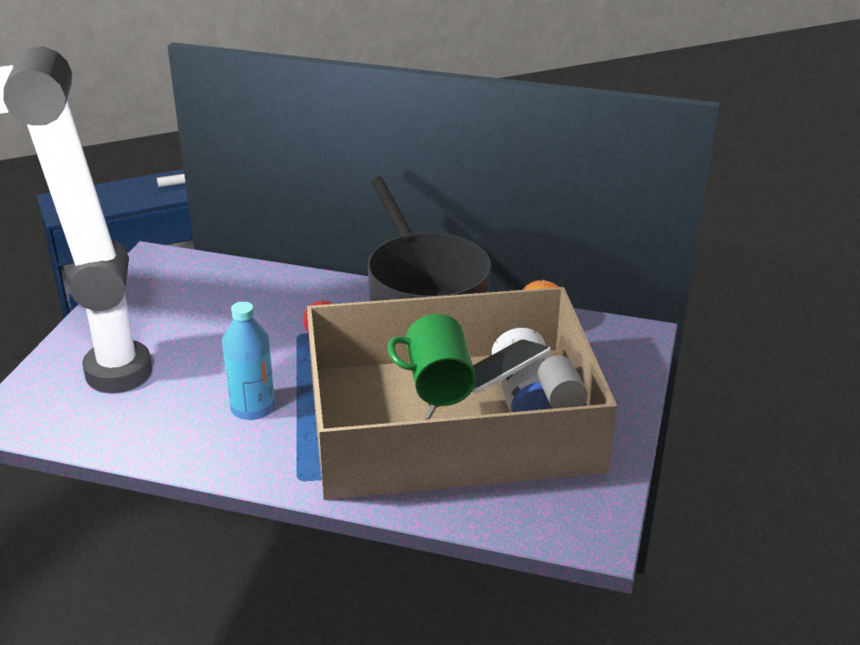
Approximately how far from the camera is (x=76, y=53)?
413.5 cm

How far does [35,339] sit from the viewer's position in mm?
3270

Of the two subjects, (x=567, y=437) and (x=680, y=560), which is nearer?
(x=567, y=437)

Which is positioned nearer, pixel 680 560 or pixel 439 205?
pixel 439 205

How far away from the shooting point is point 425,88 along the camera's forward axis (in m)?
2.02

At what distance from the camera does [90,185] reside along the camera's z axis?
157.0 cm

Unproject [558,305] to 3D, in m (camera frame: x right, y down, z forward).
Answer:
(0.202, -0.027, 1.768)

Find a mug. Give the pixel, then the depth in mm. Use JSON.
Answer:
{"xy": [434, 348], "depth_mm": 1541}

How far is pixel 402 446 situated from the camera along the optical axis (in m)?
1.50

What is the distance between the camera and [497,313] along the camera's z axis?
176.1cm

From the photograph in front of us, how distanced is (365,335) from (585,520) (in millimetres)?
464

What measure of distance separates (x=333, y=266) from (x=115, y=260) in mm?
705

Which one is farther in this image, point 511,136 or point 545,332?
point 511,136

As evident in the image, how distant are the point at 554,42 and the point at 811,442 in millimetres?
2584

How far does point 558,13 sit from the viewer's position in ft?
15.96

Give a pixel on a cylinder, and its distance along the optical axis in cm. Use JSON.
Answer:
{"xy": [562, 382], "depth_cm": 152.2}

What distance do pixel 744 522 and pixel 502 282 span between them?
938 mm

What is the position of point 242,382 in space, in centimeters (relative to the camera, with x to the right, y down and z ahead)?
(-27.3, 8.8, 163.4)

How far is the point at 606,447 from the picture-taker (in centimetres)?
155.2
